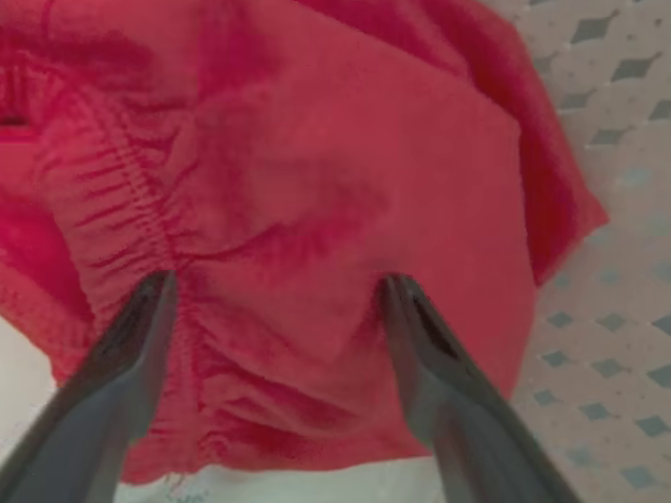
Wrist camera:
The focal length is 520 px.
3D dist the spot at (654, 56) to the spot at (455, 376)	8 cm
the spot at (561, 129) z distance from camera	14 cm
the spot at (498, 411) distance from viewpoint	8 cm
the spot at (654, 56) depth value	11 cm
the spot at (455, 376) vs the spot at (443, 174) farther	the spot at (443, 174)
